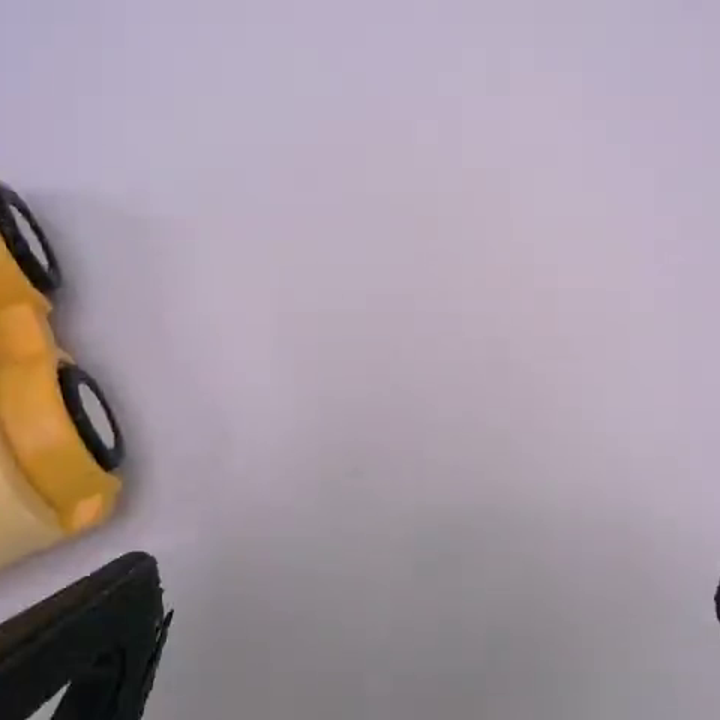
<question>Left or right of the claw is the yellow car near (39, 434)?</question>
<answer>left</answer>
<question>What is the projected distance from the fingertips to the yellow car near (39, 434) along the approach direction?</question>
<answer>3.1 centimeters</answer>
